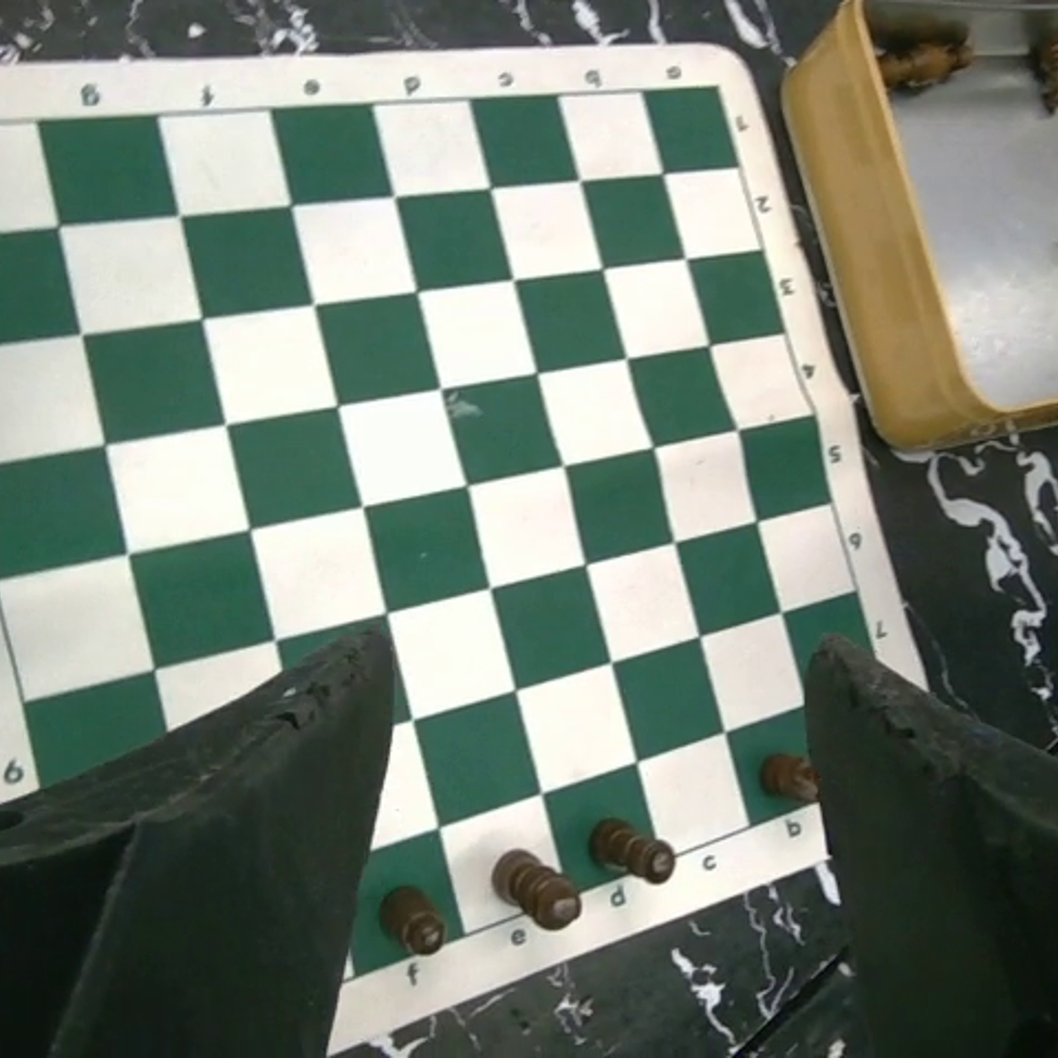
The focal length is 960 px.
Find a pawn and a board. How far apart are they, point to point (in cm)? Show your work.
Pawn: pixel (527, 882), depth ≈ 29.6 cm
Board: pixel (344, 329), depth ≈ 33.2 cm
Difference across the image ≈ 19.2 cm
Depth difference = 33.2 - 29.6 = 3.6 cm
Straight-line distance = sqrt(difference across the image^2 + depth difference^2) = sqrt(19.2^2 + 3.6^2) = 19.5 cm
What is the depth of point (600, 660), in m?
0.35
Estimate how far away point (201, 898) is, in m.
0.08
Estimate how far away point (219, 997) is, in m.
0.08
